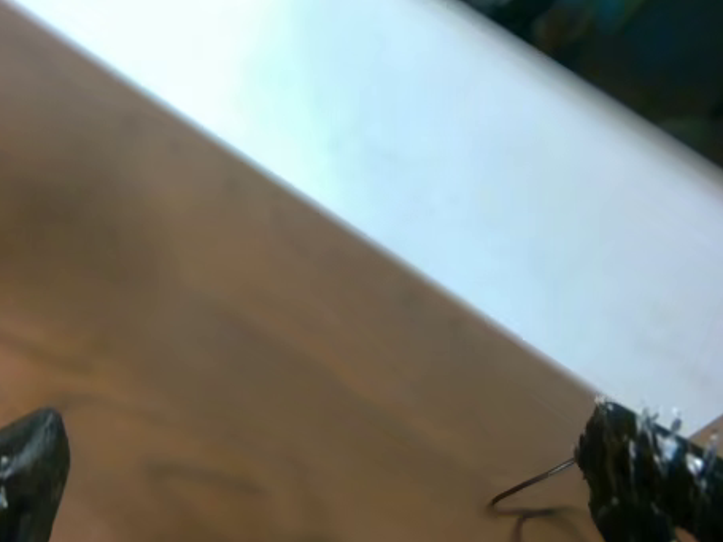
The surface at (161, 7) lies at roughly 32.1 inches from the camera.
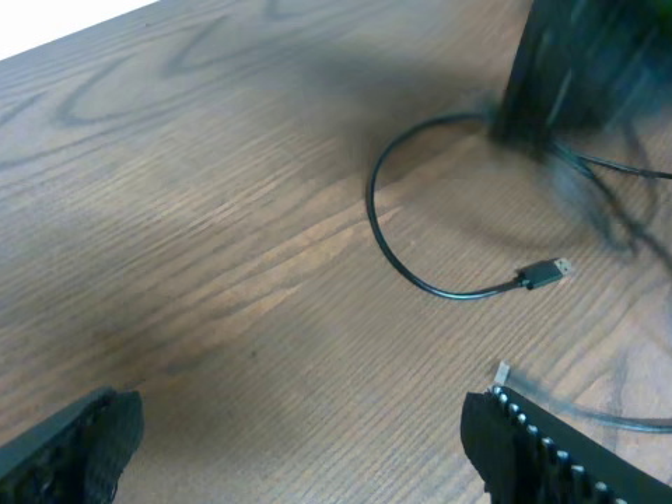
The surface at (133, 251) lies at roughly 12.2 inches from the camera.
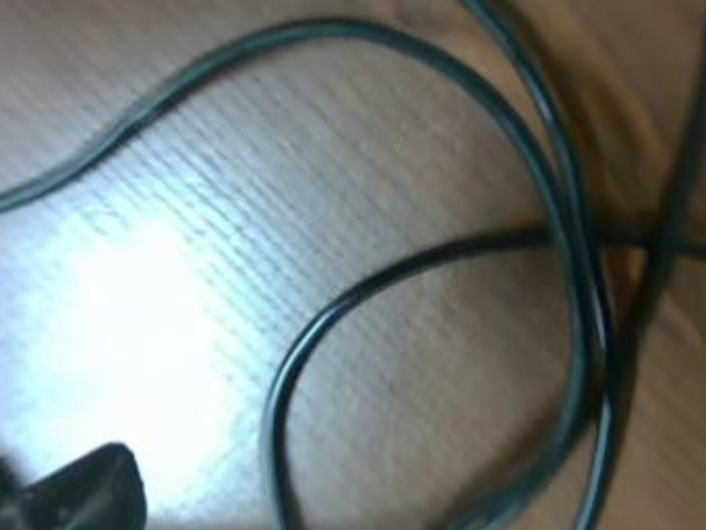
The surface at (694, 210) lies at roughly 5.9 inches from the camera.
